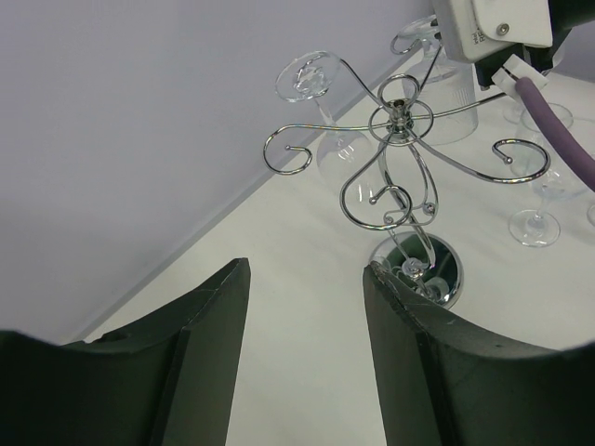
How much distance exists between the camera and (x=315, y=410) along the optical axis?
0.51m

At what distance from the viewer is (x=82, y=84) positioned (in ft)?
1.64

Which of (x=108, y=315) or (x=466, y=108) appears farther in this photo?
(x=108, y=315)

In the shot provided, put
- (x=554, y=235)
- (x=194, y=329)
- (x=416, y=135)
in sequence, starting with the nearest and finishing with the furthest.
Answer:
(x=194, y=329) < (x=416, y=135) < (x=554, y=235)

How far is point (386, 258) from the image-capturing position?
59.1 cm

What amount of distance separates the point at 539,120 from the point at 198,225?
27.01 inches

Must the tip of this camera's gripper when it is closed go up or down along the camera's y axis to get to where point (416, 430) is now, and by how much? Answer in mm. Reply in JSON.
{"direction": "down", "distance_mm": 26}

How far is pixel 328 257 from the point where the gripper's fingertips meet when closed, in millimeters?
491

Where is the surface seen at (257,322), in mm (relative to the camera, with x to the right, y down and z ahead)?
(-75, 165, 604)

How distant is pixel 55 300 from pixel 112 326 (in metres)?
0.11

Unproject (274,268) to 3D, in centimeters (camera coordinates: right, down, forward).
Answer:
(-4.9, 8.1, 65.4)

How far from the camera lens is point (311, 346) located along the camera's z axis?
558 millimetres

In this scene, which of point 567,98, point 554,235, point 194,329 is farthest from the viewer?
point 567,98

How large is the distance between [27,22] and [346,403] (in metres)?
0.63

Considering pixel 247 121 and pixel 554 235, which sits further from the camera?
pixel 247 121

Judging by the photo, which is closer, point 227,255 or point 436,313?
point 436,313

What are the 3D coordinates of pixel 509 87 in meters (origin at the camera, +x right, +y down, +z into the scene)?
(0.106, -0.070, 0.185)

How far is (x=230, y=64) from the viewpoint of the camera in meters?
0.63

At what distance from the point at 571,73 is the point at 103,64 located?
2.971ft

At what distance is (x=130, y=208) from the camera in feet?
2.11

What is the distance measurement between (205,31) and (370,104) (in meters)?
0.41

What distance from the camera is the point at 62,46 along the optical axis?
464 mm

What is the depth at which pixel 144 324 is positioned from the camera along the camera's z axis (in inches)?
3.24

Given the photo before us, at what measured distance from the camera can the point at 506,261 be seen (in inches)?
21.57

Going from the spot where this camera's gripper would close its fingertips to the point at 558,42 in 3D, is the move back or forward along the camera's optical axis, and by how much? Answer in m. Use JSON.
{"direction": "forward", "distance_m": 0.081}

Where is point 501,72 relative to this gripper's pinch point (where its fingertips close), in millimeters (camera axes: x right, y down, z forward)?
(104, -99, 40)

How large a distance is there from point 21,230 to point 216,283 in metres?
0.59
